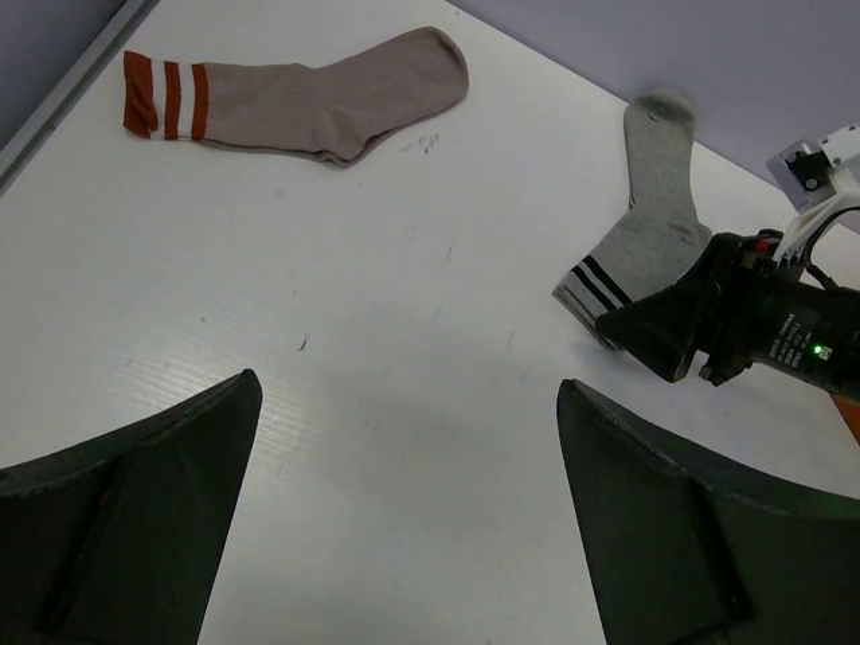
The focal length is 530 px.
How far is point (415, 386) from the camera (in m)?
0.394
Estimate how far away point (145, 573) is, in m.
0.091
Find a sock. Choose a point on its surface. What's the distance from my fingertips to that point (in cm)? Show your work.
Where the fingertips would meet: at (407, 388), depth ≈ 14.9 cm
Sock: at (332, 113), depth ≈ 43.1 cm
Forward = object depth - fingertip depth = 43.1 - 14.9 = 28.2 cm
Right of the fingertips ≈ -7.3 cm
Down from the fingertips ≈ -19.2 cm
Straight-line distance = √(forward² + right² + down²) = √(28.2² + (-7.3)² + (-19.2)²) = 34.9 cm
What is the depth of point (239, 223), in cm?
39.0
